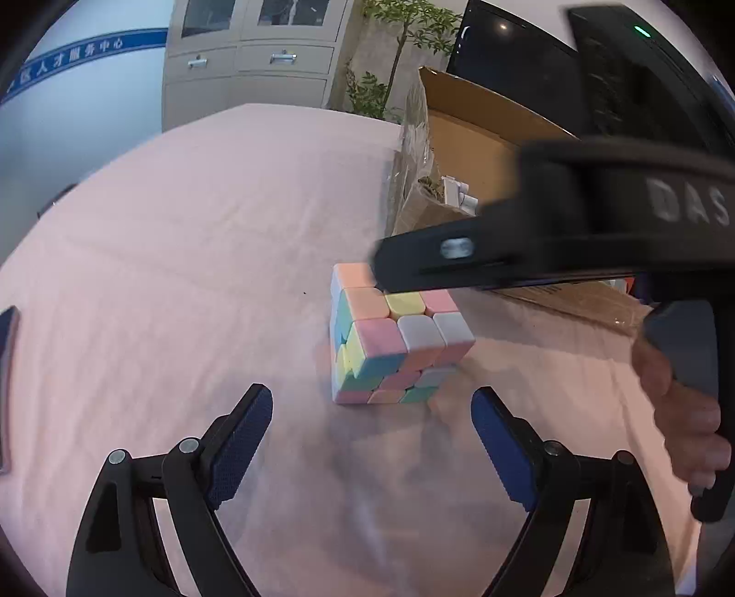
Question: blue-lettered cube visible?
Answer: No

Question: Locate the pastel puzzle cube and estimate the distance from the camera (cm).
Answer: (395, 340), 11.2 centimetres

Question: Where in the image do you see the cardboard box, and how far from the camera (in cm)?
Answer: (464, 138), 35.0 centimetres

